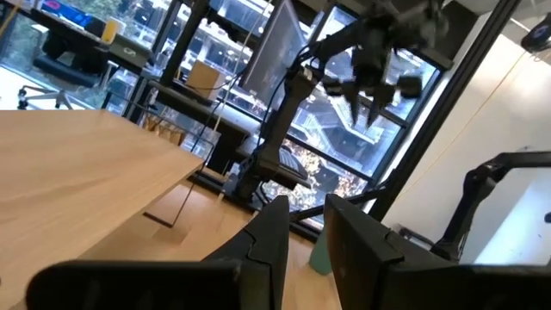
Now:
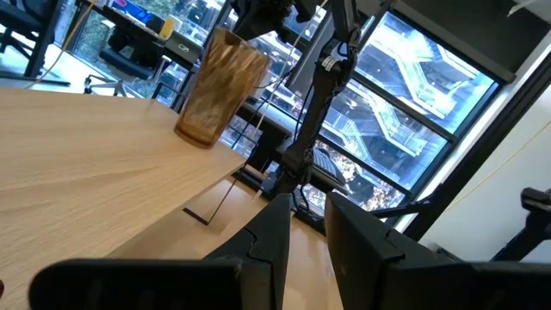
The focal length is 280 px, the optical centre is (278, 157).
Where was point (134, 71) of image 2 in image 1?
[77, 79]
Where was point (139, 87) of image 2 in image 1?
[86, 96]
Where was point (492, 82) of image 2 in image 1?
[435, 69]
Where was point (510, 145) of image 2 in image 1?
[454, 126]
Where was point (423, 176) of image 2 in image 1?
[382, 162]
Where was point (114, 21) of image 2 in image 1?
[47, 25]
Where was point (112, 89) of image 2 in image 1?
[53, 101]
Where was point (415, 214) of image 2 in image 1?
[374, 200]
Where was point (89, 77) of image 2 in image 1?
[24, 88]
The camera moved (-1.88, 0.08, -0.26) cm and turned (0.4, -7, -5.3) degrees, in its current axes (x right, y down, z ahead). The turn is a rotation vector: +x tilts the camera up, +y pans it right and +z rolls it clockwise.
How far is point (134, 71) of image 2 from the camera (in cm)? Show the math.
In image 1: (77, 79)
Lens distortion: small
Corrected for the turn = (77, 79) rotated by (-0.4, 7, 5.3) degrees = (132, 71)
Disparity in x = 132 − 134 = -2 px, too small to triangulate
Depth by eye ≈ 249.1 cm
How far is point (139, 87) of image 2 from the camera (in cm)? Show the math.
In image 1: (86, 96)
Lens distortion: small
Corrected for the turn = (86, 96) rotated by (-0.4, 7, 5.3) degrees = (139, 87)
Disparity in x = 139 − 139 = 0 px, too small to triangulate
Depth by eye ≈ 280.9 cm
